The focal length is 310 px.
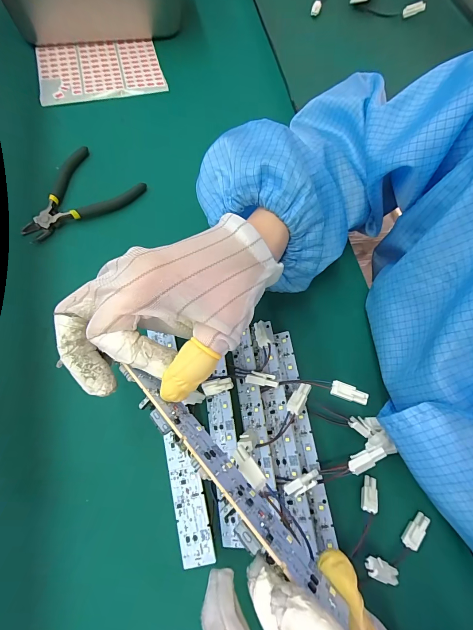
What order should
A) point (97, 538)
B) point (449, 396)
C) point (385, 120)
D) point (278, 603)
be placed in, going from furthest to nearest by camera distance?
point (97, 538) → point (385, 120) → point (449, 396) → point (278, 603)

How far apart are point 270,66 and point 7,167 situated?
383 millimetres

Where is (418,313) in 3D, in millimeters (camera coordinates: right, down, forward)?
(137, -1, 235)

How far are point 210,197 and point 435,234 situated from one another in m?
0.160

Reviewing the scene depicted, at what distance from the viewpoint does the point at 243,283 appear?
0.168 meters

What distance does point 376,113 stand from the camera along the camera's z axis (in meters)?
0.253

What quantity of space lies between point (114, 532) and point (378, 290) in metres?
0.417

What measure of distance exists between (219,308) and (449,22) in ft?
1.929

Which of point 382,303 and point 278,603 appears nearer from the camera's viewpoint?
point 278,603

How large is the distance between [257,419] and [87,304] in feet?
0.504

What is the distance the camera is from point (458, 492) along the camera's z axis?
19.0 cm

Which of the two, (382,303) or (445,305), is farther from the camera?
(382,303)

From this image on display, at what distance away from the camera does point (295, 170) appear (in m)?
0.196

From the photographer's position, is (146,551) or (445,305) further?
(146,551)

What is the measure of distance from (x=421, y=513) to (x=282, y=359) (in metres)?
0.157

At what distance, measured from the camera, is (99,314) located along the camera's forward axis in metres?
0.152

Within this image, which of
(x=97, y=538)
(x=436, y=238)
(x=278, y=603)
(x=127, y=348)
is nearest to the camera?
(x=278, y=603)

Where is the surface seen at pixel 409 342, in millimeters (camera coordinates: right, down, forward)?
(132, 21, 238)

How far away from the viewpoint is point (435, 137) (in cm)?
21.4

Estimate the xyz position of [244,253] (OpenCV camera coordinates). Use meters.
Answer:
(0.004, -0.033, 0.169)

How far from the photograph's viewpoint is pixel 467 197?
0.195 meters

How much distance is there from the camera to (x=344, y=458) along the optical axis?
25.5 cm

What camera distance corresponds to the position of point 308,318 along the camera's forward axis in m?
0.300
